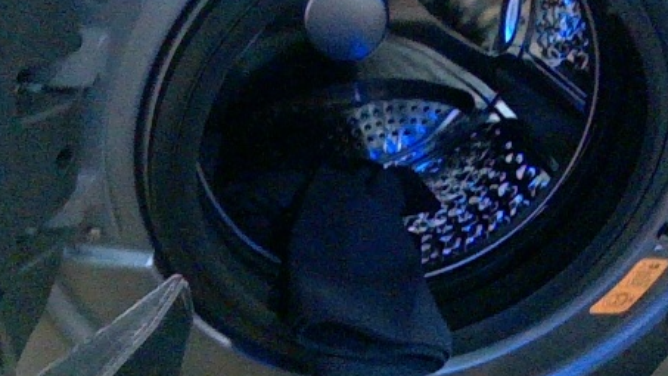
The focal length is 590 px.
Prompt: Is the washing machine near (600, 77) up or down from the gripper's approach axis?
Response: Down.

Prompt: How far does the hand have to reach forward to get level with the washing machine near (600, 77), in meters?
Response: 0.340 m.

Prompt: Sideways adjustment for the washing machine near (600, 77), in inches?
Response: Right 6.4 in.

